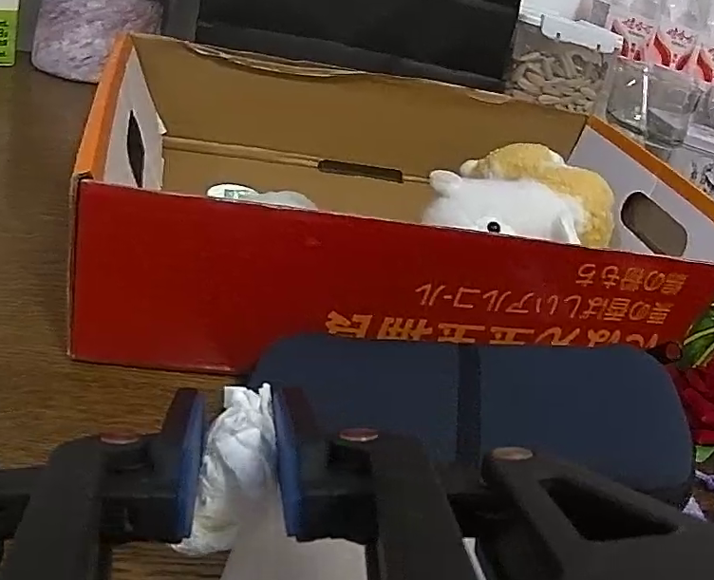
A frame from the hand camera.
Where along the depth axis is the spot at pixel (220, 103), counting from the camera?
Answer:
around 0.427 m
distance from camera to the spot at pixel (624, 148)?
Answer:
around 0.452 m
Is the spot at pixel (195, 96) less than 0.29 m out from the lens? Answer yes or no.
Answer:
no
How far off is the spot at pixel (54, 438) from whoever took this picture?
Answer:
around 0.209 m
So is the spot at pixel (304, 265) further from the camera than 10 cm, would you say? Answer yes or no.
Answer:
yes
